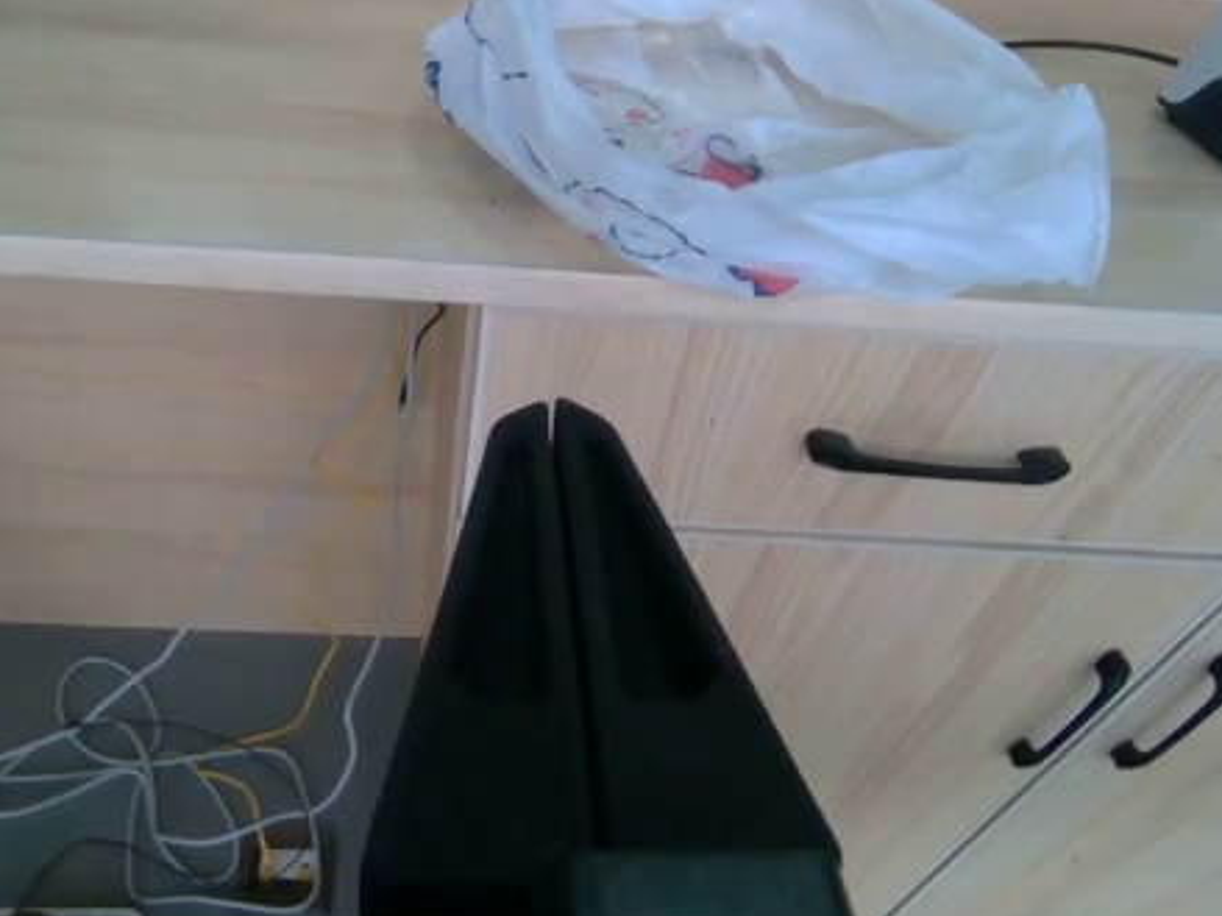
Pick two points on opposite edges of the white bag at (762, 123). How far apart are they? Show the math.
Real size ≈ 24.3 cm
Edges: (457, 123), (1100, 123)
Apparent size = 1100 - 457 = 643 px
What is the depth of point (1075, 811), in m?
0.696
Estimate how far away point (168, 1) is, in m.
0.542
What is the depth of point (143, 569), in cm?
118.1
